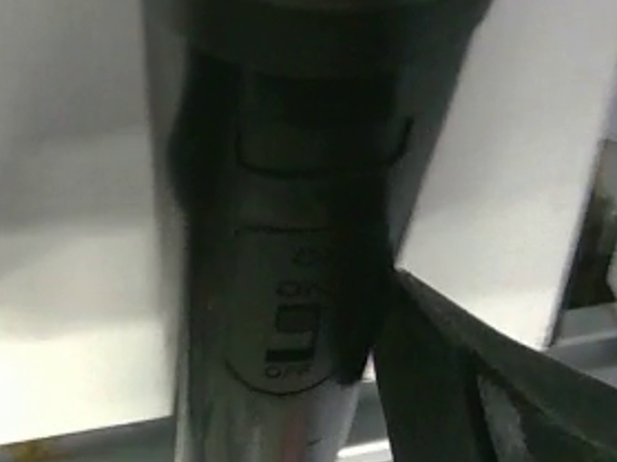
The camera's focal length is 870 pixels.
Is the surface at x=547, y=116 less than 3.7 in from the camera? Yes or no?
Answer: no
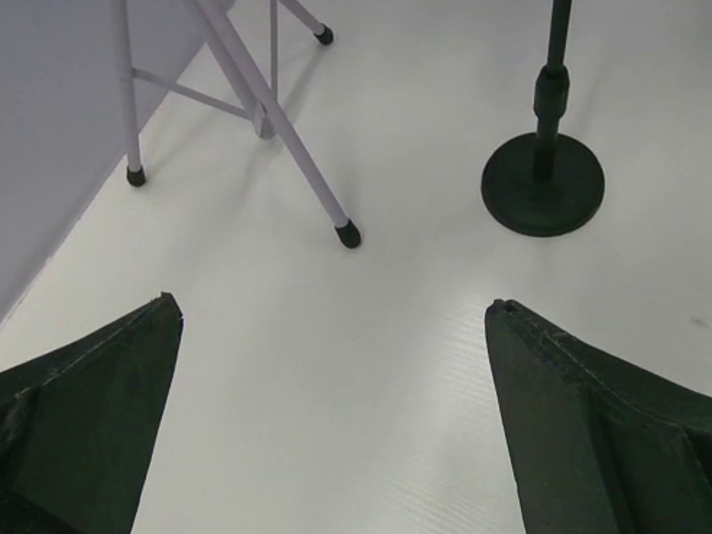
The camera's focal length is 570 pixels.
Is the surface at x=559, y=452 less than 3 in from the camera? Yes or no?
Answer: no
